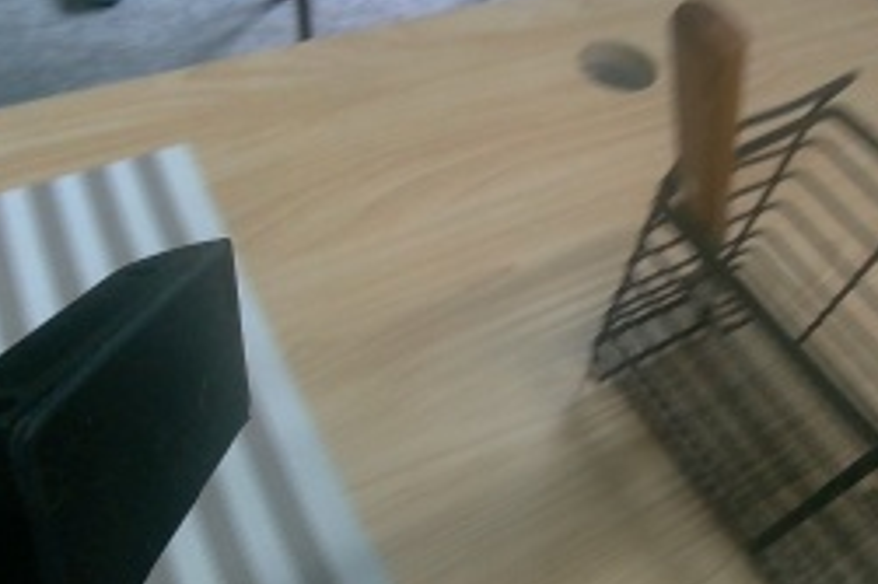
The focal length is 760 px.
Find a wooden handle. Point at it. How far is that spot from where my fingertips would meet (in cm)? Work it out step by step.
Where the fingertips would meet: pixel (589, 299), depth ≈ 11.4 cm
Wooden handle: pixel (708, 29), depth ≈ 15.3 cm
Ahead = object depth − fingertip depth = 15.3 − 11.4 = 3.9 cm
Right of the fingertips ≈ 2.7 cm
Down from the fingertips ≈ -5.2 cm
Distance = √(ahead² + right² + down²) = √(3.9² + 2.7² + (-5.2)²) = 7.0 cm
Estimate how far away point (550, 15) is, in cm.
49.0
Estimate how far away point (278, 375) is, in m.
0.304
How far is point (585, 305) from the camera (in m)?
0.349
